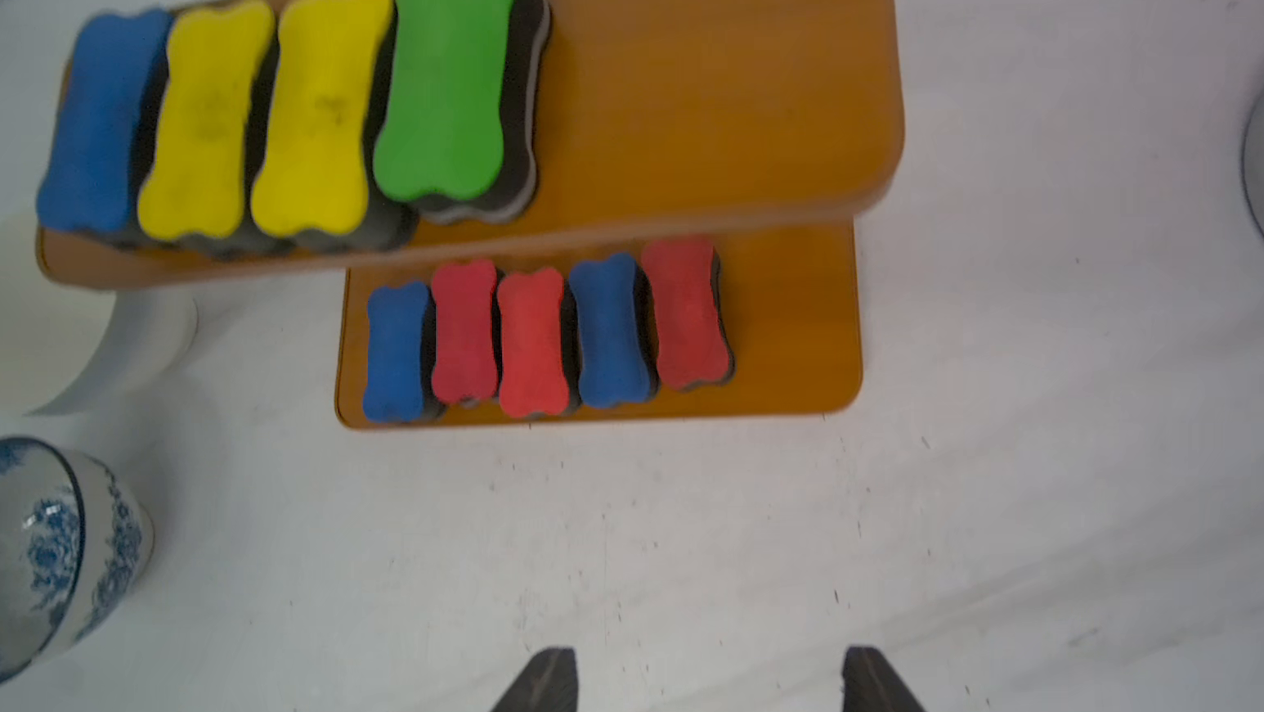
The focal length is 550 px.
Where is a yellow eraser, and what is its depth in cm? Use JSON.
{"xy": [217, 45], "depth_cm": 17.1}
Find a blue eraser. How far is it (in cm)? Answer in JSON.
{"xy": [605, 284], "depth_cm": 27.6}
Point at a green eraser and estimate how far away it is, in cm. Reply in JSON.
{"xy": [452, 154], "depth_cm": 14.7}
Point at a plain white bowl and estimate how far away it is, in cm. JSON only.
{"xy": [114, 341], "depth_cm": 29.7}
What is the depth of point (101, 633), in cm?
33.0
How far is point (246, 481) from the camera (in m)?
0.330
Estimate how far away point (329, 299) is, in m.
0.342
